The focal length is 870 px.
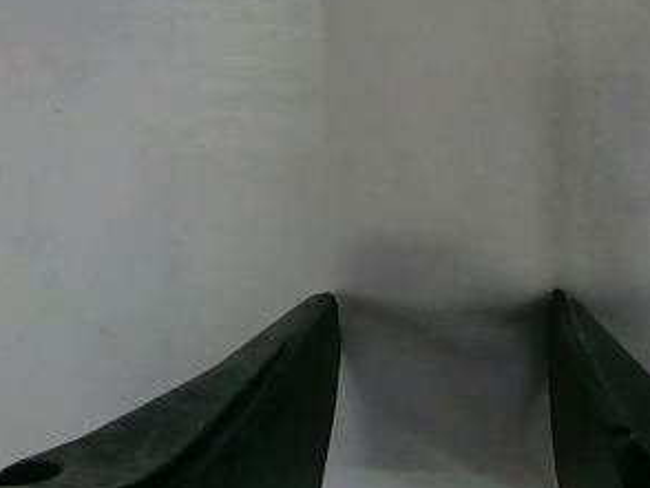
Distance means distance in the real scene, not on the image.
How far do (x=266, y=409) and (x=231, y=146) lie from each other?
69mm

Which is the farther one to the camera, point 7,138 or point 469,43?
point 7,138

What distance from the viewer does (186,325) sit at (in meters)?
0.174

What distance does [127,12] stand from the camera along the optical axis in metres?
0.161

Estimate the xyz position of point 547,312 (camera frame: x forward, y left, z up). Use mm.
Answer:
(149, -39, -12)

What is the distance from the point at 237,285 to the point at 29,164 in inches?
1.79

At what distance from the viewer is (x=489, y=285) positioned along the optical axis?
14.9cm

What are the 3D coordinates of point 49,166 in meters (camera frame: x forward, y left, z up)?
(0.173, 0.051, 0.015)

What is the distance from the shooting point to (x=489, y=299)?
150 millimetres

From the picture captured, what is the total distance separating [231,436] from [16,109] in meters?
0.103

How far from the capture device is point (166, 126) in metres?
0.165

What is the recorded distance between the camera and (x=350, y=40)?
147mm

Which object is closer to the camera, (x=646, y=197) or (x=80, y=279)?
(x=646, y=197)

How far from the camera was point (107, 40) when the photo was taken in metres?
0.164

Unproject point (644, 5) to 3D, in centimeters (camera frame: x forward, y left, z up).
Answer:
(12.9, -5.0, 3.8)

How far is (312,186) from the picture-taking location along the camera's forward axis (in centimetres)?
16.0

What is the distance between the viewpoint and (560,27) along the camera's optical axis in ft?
0.441

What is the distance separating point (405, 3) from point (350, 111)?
2.1 centimetres

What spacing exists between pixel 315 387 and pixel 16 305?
7.7 cm

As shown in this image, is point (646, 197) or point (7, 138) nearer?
point (646, 197)

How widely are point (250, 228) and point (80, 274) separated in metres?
0.036
